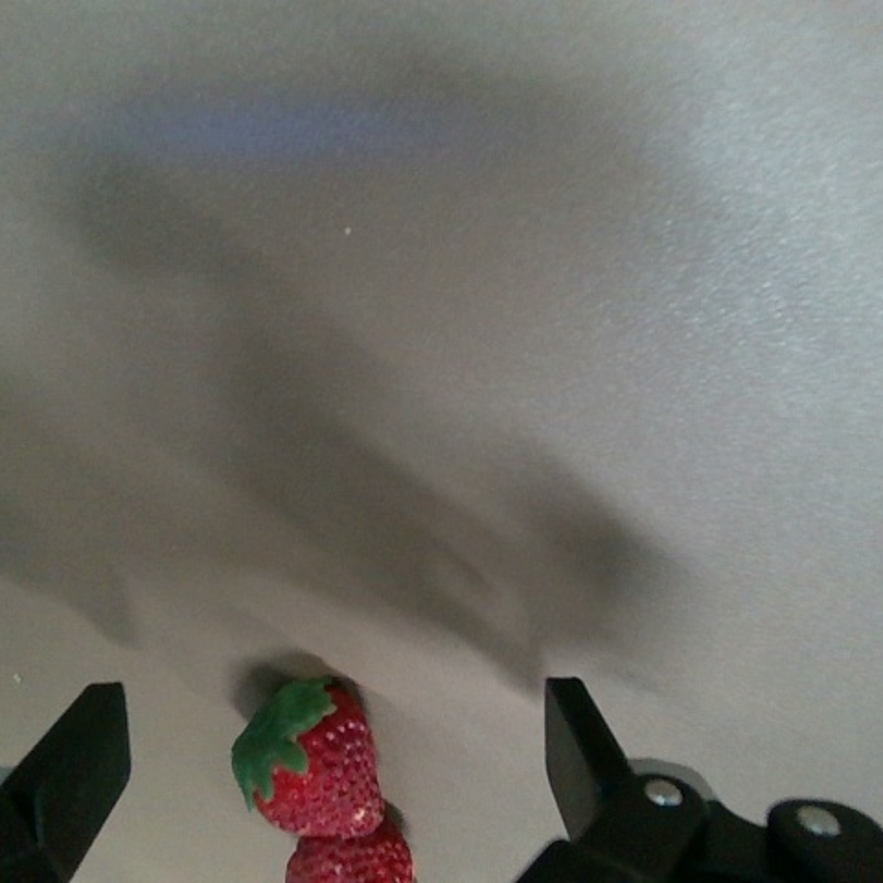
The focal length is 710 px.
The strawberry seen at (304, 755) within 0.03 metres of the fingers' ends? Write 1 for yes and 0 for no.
1

